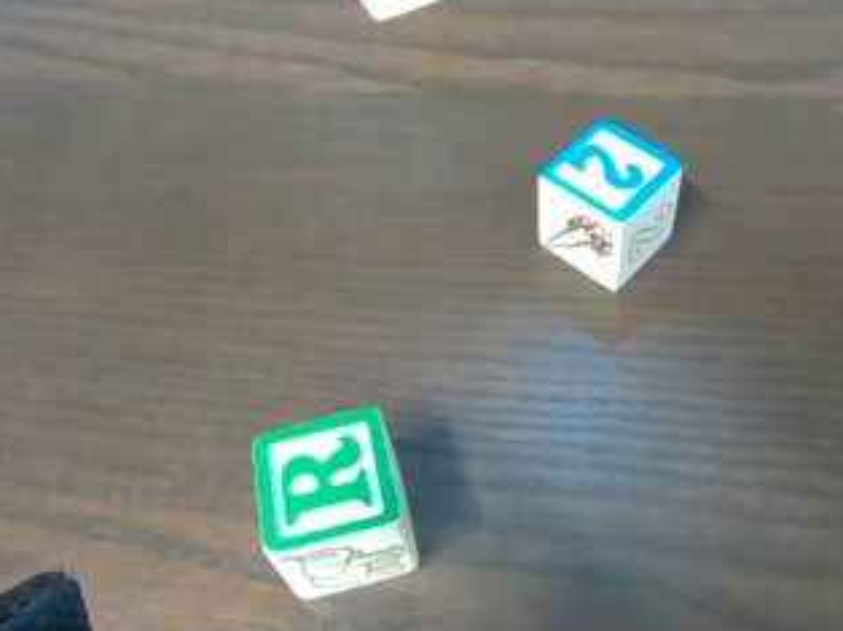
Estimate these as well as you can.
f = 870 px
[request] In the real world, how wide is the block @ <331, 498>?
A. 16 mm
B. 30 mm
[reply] B
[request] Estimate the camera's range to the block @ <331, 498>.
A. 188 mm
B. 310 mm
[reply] A
